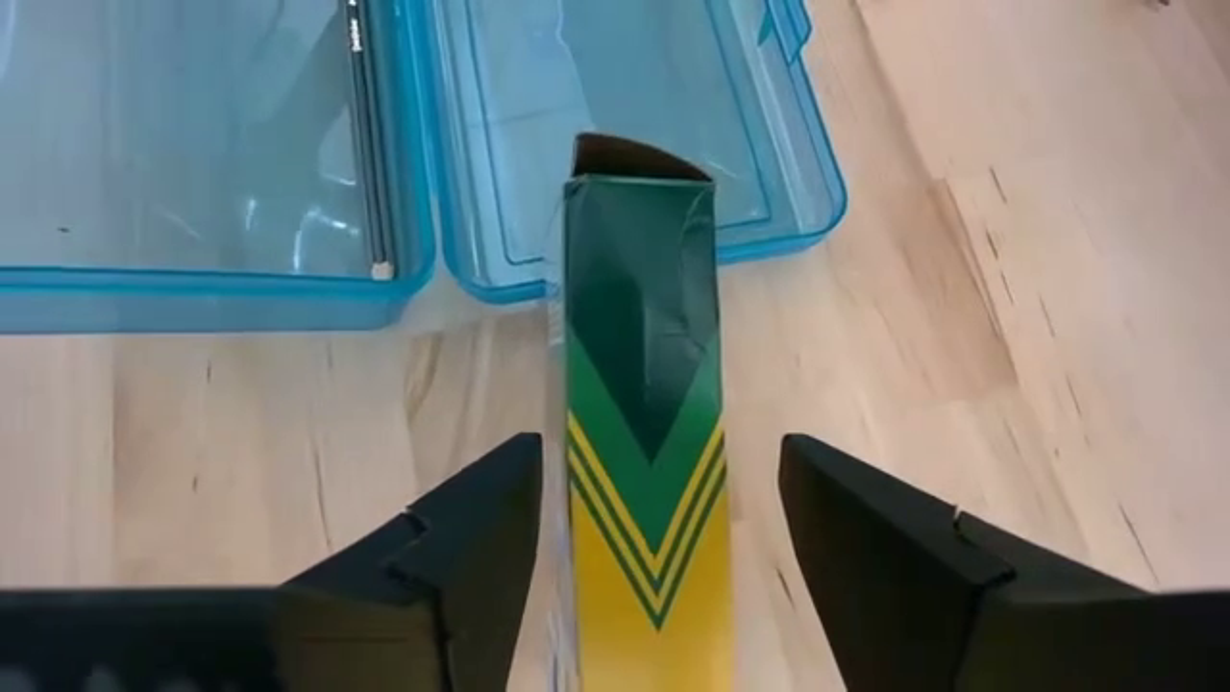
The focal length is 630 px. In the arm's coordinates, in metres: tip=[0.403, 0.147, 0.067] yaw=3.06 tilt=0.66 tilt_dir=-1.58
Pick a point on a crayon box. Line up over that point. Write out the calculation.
Crayon box: pixel (646, 414)
Where the gripper would land: (669, 455)
Error right in the image ≈ -0.003 m
Error up in the image ≈ 0.004 m
Image right, in the arm's axes = (cos(yaw), sin(yaw)) = (cos(3.06), sin(3.06)) = (-0.997, 0.082)
Image up, in the arm's axes = (-sin(yaw), cos(yaw)) = (-0.082, -0.997)
Move = error right × image right + error up × image up = -0.003 × (-0.997, 0.082) + 0.004 × (-0.082, -0.997) = (0.003, -0.004) m
New position = tip + move = (0.403, 0.147) + (0.003, -0.004) = (0.406, 0.143) m
Length of the move = √(0.003² + (-0.004)²) = 0.005 m
Lined up already (within 0.02 m)? 0.005 < 0.02, so yes
